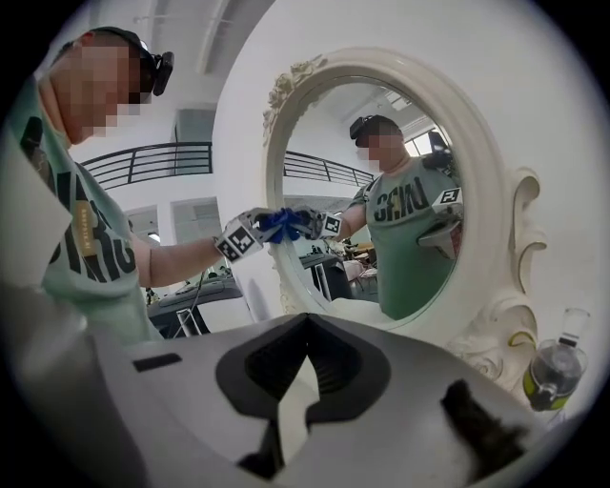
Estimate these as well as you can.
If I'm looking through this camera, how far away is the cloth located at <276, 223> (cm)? 41.3
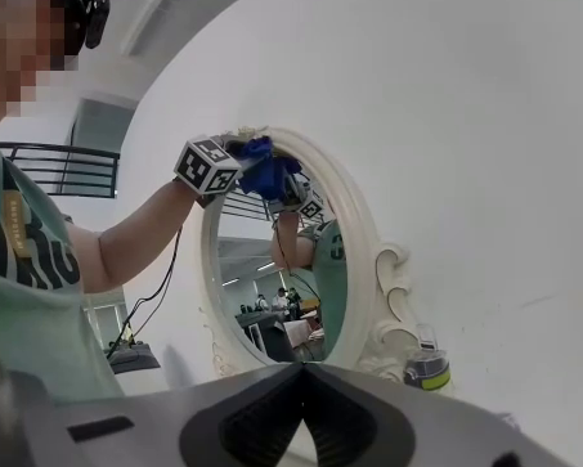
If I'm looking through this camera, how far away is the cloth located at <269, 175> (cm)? 45.0
